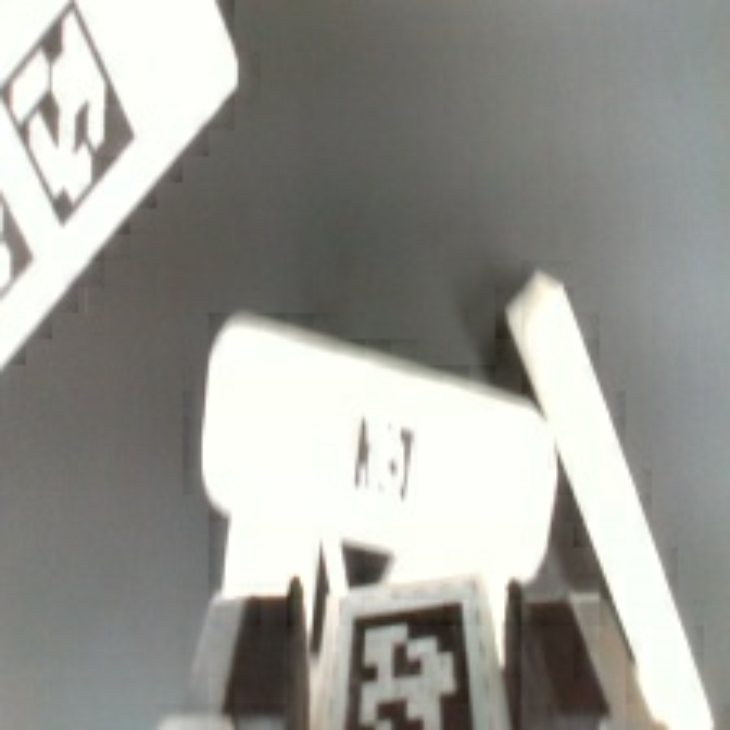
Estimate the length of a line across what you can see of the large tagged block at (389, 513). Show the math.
Real span ≈ 12.1 cm
Edges: (204, 460), (538, 557)
Span in the image = √((538 − 204)² + (557 − 460)²) = 348 px
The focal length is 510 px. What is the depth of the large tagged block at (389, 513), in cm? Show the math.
Distance from the camera = focal length × real span / span in the image = 510 × 12.1 / 348 = 17.7 cm
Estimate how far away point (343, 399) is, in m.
0.18
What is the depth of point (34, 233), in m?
0.25
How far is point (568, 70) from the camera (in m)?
0.26
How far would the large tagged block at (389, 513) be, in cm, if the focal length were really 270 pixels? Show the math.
Distance from the camera = focal length × real span / span in the image = 270 × 12.1 / 348 = 9.4 cm
